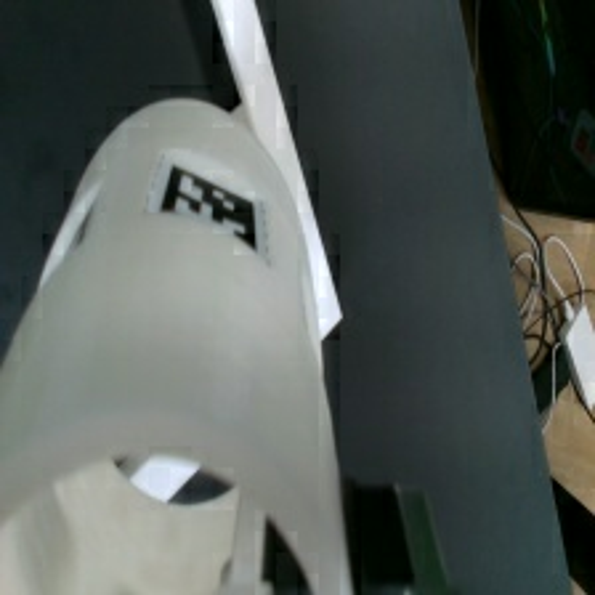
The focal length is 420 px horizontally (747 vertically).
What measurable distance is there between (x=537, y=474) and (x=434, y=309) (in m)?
0.14

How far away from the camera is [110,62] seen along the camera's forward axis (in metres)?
0.27

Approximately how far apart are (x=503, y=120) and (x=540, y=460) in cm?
92.1

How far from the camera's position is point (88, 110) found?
271 millimetres

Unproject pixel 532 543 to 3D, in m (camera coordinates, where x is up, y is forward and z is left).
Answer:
(-0.129, 0.385, -0.211)

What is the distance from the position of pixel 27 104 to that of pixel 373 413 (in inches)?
10.56

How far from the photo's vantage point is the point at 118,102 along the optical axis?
0.900 feet

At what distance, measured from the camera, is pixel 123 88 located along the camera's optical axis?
0.27 m

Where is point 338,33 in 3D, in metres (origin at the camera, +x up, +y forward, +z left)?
(0.105, 0.302, -0.026)

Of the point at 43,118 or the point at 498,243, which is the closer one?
the point at 43,118

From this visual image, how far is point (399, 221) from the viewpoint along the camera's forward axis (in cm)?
32.6

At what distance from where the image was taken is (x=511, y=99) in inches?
43.51

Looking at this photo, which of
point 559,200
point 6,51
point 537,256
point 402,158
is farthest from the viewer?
point 537,256

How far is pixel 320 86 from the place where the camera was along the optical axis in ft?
0.99

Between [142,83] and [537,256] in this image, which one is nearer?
[142,83]

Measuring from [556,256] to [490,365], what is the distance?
3.650ft

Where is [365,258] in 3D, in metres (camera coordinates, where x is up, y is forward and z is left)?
(0.015, 0.322, -0.049)

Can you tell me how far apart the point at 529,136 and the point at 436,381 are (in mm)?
922

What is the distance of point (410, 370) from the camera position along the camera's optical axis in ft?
1.11

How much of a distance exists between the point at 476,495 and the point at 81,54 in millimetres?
359

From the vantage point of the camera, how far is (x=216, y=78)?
0.29m

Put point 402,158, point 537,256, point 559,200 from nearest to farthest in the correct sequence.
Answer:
point 402,158
point 559,200
point 537,256

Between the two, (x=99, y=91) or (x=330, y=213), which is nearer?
(x=99, y=91)
